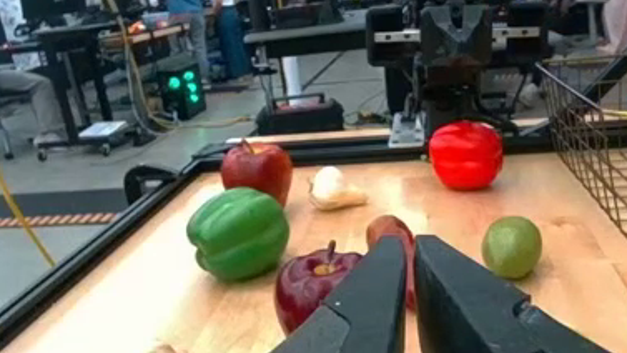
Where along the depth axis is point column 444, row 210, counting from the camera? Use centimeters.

59.0 cm from the camera.

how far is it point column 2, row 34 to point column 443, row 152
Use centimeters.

Somewhere around 546.3 cm.

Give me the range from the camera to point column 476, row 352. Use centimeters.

Approximately 6.8 cm.

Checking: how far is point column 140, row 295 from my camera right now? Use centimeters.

Roughly 49.1 cm.

